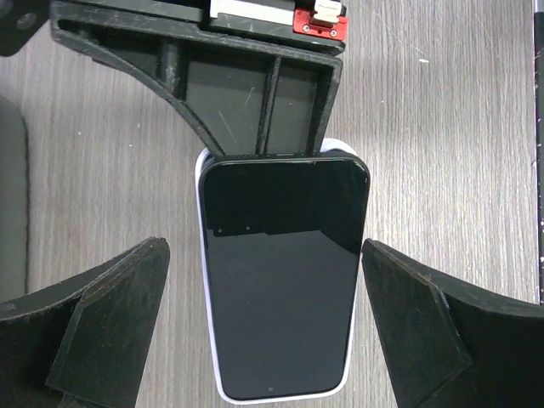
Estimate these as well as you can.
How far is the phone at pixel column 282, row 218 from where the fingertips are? Around 0.7 in, I'd say.
